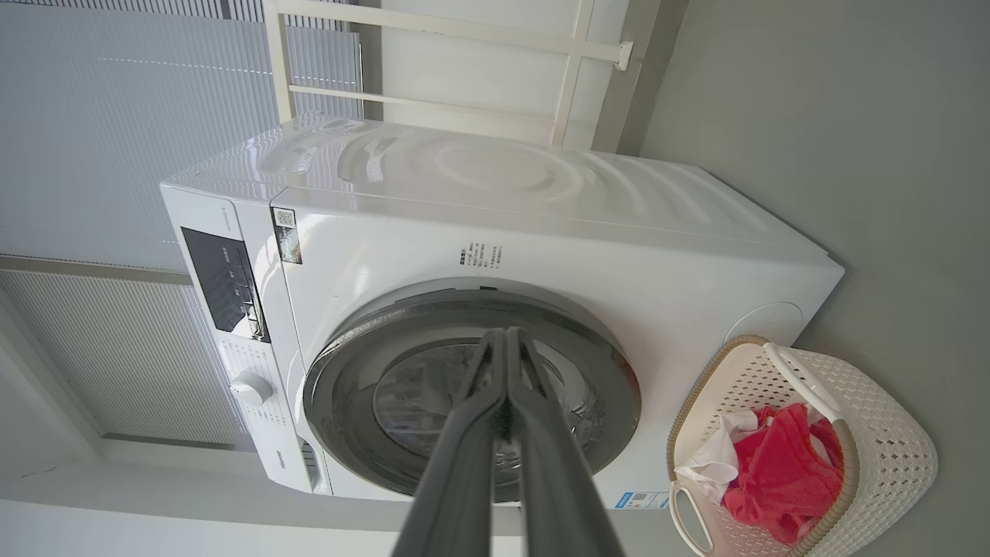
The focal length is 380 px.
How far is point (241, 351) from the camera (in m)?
0.52
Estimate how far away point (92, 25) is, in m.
1.05
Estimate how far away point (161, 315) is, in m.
1.57
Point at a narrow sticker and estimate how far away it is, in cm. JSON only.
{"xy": [286, 234], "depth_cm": 41.0}
